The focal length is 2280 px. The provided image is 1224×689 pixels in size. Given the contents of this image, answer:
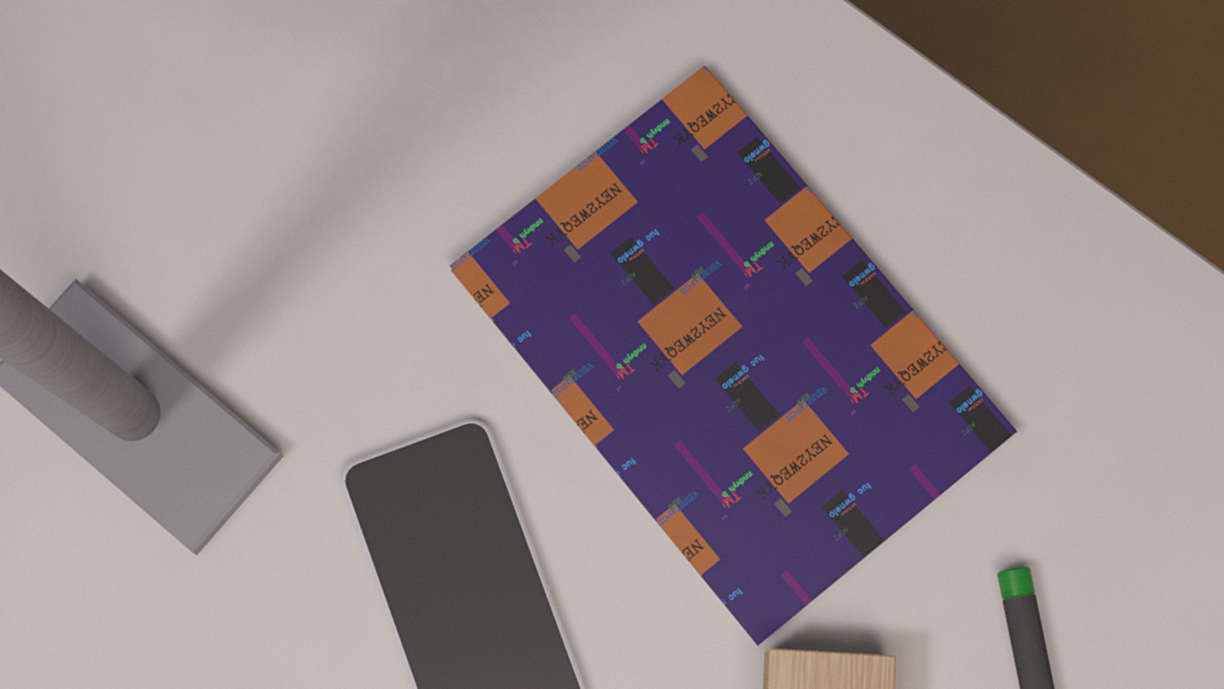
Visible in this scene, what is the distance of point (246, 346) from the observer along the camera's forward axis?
1.061 metres

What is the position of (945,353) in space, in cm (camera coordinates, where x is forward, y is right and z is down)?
(104.9, 15.4, 0.4)

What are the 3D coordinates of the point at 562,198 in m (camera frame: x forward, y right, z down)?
(1.063, -0.023, -0.068)

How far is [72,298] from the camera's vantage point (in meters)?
1.050

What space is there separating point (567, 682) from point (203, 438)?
0.654ft

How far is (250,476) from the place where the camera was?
1035mm

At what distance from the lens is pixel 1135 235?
107.1cm

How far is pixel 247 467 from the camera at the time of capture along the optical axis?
1036mm

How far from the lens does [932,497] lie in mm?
1037

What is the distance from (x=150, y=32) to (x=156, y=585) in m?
0.264

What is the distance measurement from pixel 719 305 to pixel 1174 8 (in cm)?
113.1

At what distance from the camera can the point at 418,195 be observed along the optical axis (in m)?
1.074

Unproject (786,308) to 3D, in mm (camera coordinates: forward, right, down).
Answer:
(1053, 81, -17)

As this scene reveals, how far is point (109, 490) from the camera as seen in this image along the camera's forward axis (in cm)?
104.9

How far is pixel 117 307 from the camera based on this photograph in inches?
41.91

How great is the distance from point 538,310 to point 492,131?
0.303ft

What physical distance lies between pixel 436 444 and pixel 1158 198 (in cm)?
113.8

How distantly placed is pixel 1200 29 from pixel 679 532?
1.186 metres
